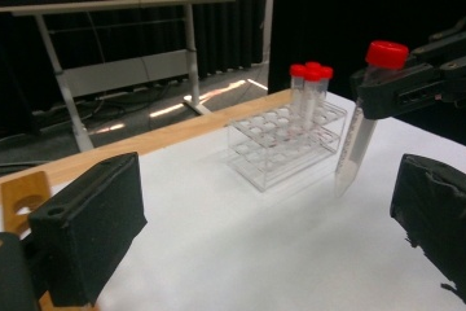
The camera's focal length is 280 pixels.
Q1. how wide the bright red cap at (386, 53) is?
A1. 2.2 cm

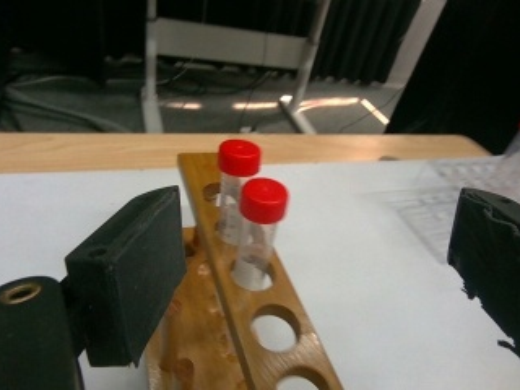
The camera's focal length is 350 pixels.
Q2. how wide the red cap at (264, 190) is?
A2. 1.9 cm

